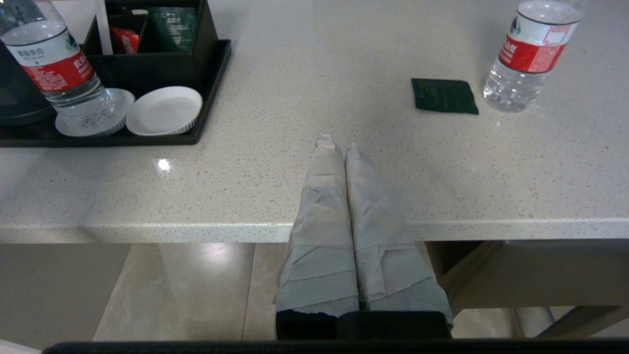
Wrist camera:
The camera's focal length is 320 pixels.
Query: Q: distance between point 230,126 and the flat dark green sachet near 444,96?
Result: 307 mm
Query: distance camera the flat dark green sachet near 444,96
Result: 452 mm
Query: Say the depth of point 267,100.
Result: 463 mm
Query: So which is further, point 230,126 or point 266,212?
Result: Point 230,126
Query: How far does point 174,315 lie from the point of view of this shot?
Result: 1052 mm
